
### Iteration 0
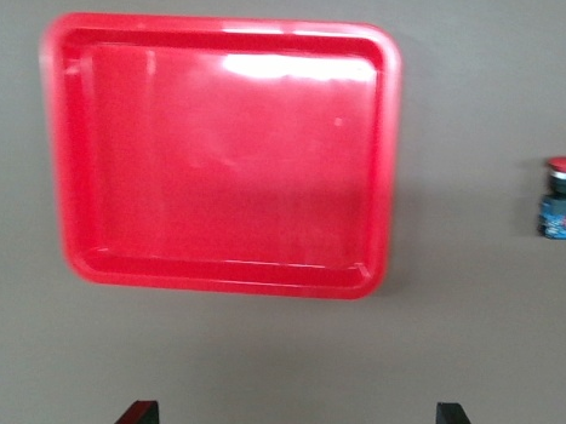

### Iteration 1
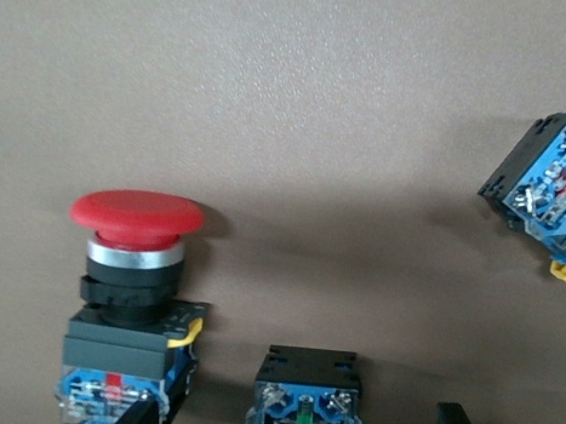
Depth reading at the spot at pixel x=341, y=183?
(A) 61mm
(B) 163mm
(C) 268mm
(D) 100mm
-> (B)
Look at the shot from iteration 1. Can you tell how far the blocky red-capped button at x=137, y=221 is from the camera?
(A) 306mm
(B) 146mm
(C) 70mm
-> (B)
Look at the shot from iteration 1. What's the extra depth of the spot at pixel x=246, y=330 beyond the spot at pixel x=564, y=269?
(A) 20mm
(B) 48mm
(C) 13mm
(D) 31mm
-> (D)
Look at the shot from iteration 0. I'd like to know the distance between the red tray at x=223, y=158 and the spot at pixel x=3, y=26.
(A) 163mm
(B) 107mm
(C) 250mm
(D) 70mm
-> (C)
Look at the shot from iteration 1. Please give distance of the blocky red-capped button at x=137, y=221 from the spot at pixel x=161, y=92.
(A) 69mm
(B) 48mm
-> (B)
